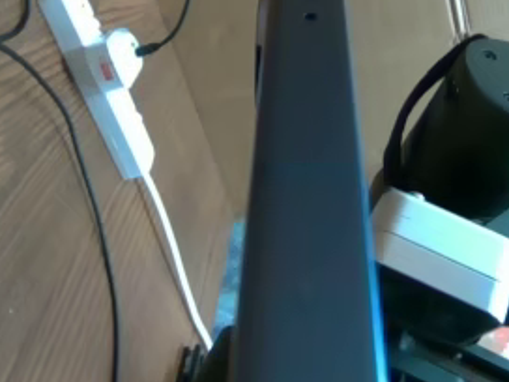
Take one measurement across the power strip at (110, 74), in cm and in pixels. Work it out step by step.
Real span: about 6.4 cm
Opposite edges: (80, 89), (141, 60)
Span in pixels = sqrt((141 - 80)^2 + (89 - 60)^2) = 68 px
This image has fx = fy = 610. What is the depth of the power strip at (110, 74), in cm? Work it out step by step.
Depth = focal length * real span / span in pixels = 610 * 6.4 / 68 = 57.4 cm
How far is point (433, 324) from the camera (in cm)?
18.1
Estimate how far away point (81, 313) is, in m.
0.487
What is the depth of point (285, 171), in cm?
8.2
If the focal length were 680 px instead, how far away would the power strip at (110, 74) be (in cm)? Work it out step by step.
Depth = focal length * real span / span in pixels = 680 * 6.4 / 68 = 64.0 cm
